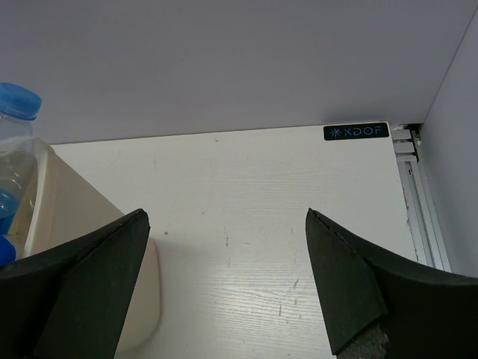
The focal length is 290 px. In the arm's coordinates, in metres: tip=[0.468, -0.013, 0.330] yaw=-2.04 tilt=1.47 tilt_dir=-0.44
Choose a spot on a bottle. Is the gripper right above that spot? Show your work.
Bottle: pixel (20, 104)
Where the gripper would land: (284, 316)
Gap right in the picture ≈ -0.188 m
Gap up in the picture ≈ 0.125 m
Picture right, in the arm's axes = (cos(yaw), sin(yaw)) = (cos(-2.04), sin(-2.04)) = (-0.452, -0.892)
Picture up, in the arm's axes = (-sin(yaw), cos(yaw)) = (0.892, -0.452)
Move = gap right · picture right + gap up · picture up = -0.188 · (-0.452, -0.892) + 0.125 · (0.892, -0.452) = (0.196, 0.111) m
New position = tip + move = (0.468, -0.013) + (0.196, 0.111) = (0.664, 0.098) m
Distance to move = √(0.196² + 0.111²) = 0.225 m
Lined up (within 0.02 m)? 0.225 ≥ 0.02, so no
